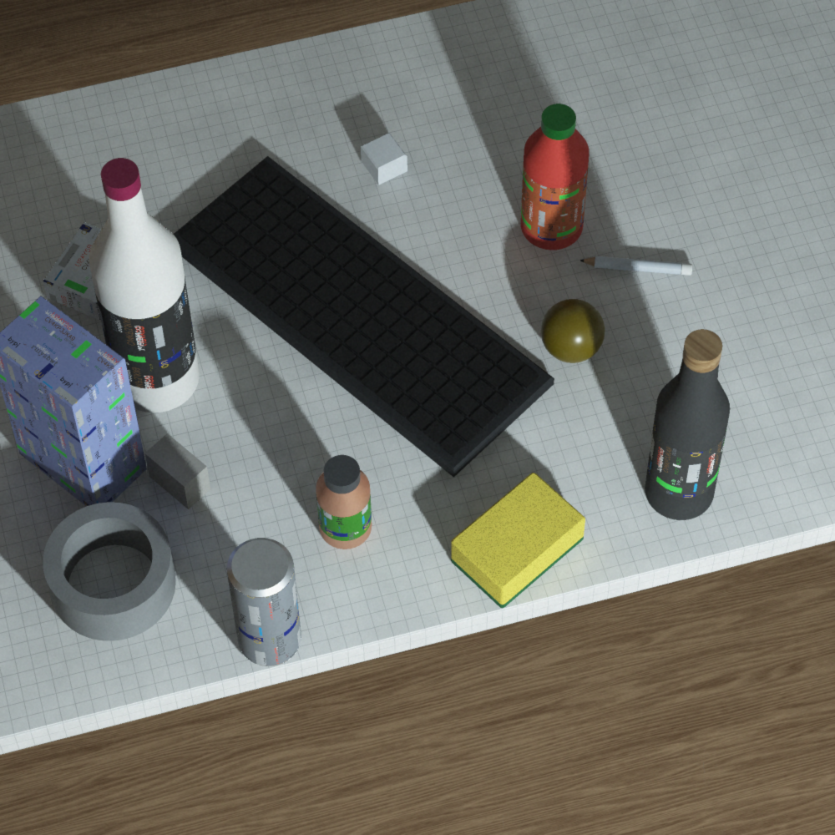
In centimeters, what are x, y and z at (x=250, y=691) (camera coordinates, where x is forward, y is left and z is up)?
(304.4, 20.1, -33.1)

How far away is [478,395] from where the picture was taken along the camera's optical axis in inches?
86.99

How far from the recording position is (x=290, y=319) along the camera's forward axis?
7.389 ft

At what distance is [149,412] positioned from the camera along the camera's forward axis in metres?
2.223

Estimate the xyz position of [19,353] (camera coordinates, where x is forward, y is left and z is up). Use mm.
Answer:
(2042, 322, 52)

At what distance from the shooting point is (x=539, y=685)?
304.5 centimetres

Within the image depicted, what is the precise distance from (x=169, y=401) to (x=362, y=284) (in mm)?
208

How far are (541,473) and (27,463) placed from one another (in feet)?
1.466

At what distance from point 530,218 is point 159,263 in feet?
1.275

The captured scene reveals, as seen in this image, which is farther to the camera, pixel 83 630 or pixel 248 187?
pixel 248 187

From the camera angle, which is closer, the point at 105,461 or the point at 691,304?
the point at 105,461

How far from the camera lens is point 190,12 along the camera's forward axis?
3592mm

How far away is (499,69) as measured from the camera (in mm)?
2419

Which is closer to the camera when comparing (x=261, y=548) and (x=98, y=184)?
(x=261, y=548)

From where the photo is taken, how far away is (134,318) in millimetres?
2094

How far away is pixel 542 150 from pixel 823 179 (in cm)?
30.4

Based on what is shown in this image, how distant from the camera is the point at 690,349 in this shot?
1.979m
